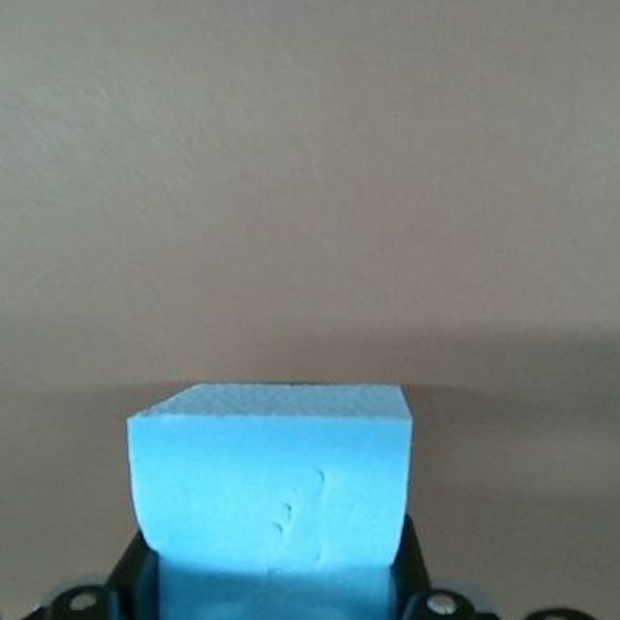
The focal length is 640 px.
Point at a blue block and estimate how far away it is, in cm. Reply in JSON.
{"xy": [258, 479], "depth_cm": 13.1}
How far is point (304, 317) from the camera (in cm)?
20.3
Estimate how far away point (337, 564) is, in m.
0.132
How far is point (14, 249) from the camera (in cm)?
20.3
